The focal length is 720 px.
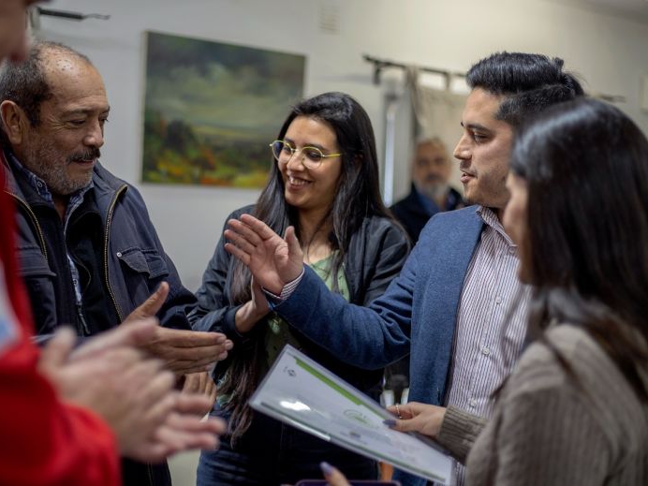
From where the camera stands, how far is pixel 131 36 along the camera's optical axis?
4507 millimetres

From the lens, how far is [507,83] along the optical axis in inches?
72.7

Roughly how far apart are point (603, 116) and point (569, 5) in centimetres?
598

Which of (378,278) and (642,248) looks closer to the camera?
(642,248)

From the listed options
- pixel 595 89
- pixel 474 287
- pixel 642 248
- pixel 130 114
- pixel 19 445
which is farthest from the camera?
pixel 595 89

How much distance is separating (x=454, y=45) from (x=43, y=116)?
4.65m

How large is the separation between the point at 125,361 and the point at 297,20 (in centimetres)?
462

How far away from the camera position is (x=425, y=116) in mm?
5739

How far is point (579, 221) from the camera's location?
3.64 ft

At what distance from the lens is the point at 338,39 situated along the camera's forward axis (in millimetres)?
5417

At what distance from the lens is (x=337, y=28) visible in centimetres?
540

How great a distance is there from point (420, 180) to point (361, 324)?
3566 mm

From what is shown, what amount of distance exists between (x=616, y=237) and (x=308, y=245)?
138cm

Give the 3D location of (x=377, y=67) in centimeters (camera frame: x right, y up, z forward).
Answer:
(41, 134, 556)

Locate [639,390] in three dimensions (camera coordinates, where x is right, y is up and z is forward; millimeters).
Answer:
(460, -215, 1054)

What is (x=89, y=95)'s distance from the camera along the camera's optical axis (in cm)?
198

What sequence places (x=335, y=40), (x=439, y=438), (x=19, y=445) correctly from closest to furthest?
1. (x=19, y=445)
2. (x=439, y=438)
3. (x=335, y=40)

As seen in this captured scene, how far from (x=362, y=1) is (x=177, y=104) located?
68.2 inches

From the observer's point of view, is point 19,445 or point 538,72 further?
point 538,72

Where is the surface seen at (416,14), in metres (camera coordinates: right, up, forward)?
(0.74, 1.82, 5.77)

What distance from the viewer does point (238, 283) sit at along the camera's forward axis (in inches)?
89.3

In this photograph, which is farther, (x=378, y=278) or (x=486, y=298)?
(x=378, y=278)

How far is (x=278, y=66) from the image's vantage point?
16.8ft
